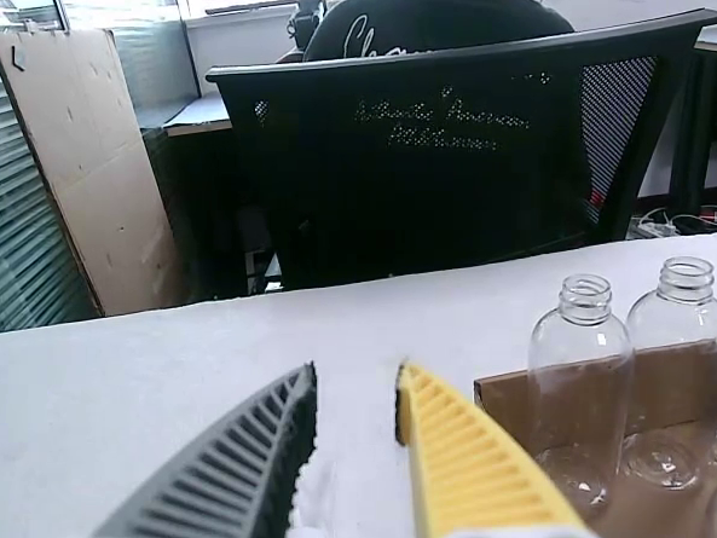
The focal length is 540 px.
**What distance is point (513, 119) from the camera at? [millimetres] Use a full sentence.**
The range from the camera to point (513, 119) is 534 millimetres.

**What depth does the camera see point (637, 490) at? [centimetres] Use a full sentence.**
In this image, the depth of point (637, 490) is roughly 26.0 centimetres.

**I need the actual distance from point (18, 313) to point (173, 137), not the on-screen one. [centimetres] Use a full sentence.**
Taking depth into account, point (18, 313) and point (173, 137) are 71.2 centimetres apart.

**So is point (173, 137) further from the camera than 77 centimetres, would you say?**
Yes.

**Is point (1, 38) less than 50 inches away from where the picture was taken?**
Yes.

